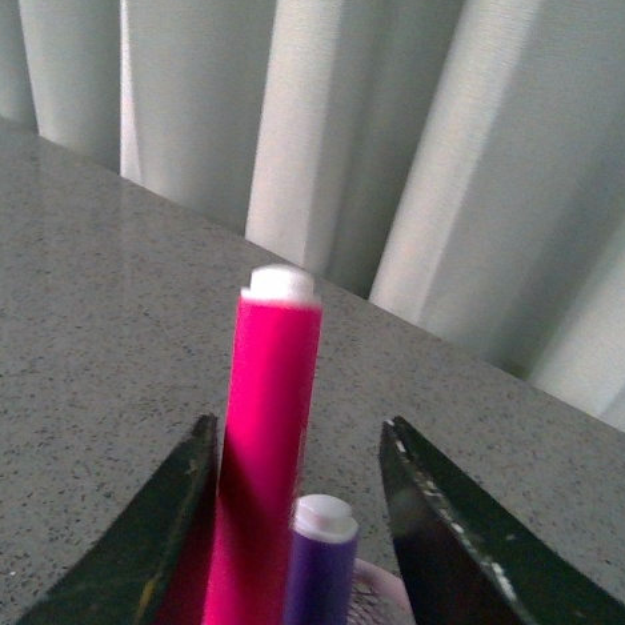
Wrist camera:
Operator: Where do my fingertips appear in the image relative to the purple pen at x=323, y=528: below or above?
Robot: Above
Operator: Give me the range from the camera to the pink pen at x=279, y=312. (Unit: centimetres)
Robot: Around 8.1 cm
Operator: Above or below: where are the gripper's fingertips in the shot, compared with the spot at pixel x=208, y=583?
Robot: Above
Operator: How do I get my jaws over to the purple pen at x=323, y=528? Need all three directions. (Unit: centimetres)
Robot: Right by 0.7 cm, down by 2.0 cm, back by 0.7 cm
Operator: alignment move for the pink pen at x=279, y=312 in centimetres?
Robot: Left by 0.3 cm, up by 2.9 cm
